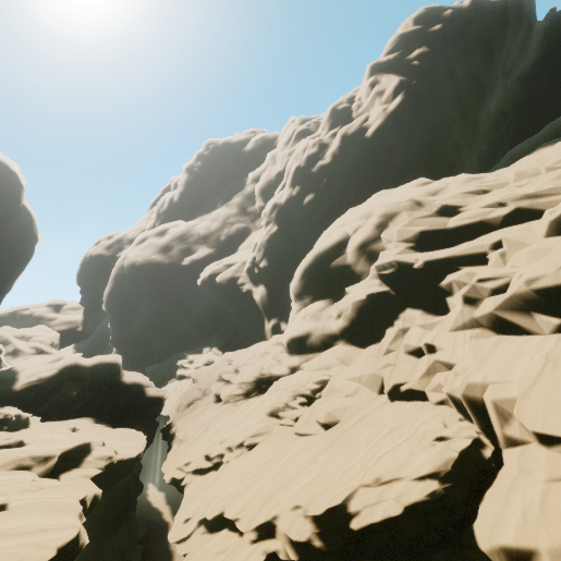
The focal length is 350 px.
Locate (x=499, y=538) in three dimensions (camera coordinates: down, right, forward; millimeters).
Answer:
(5591, 4738, 7381)

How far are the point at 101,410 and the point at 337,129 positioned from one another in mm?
41275

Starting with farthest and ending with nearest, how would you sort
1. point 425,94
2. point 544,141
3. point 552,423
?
point 425,94 > point 544,141 > point 552,423

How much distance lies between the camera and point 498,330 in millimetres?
13415

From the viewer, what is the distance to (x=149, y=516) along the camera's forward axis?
34.3m

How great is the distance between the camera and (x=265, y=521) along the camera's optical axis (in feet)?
35.5

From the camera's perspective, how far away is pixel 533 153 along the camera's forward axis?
84.6ft

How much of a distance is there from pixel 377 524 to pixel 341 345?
526 inches

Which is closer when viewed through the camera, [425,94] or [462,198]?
[462,198]

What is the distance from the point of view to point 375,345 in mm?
19196

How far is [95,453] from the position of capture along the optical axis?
15.3 meters

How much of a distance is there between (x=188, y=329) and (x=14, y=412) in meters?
45.2

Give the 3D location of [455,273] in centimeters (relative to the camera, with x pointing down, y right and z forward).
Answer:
(-28, 790, 1563)

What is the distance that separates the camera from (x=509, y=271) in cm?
1355

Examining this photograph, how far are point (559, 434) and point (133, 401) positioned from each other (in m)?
27.5

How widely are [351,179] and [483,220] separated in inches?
988

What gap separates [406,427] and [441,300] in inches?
268

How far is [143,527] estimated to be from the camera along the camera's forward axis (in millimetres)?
30912

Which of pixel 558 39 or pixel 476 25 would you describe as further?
pixel 558 39

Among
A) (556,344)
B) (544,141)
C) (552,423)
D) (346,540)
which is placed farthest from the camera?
(544,141)

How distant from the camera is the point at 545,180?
1816 centimetres

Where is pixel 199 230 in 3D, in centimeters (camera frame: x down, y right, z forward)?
(-1028, -1666, 7257)

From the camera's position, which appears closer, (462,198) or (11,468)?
(11,468)
